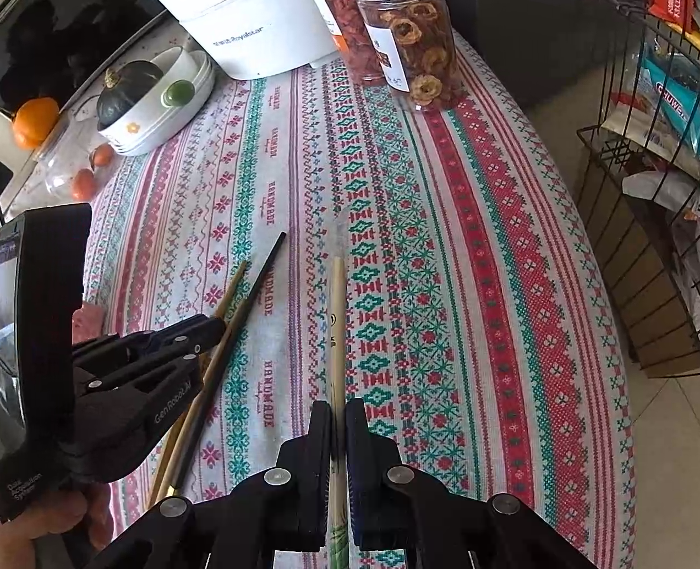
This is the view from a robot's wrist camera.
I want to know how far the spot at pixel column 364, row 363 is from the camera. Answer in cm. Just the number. 18.1
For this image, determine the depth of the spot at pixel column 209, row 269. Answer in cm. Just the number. 24.9
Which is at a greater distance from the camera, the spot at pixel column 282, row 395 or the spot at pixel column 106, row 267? spot at pixel column 106, row 267
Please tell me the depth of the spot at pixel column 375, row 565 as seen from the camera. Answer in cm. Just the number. 13.2
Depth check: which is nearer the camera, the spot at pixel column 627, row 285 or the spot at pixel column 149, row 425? spot at pixel column 149, row 425
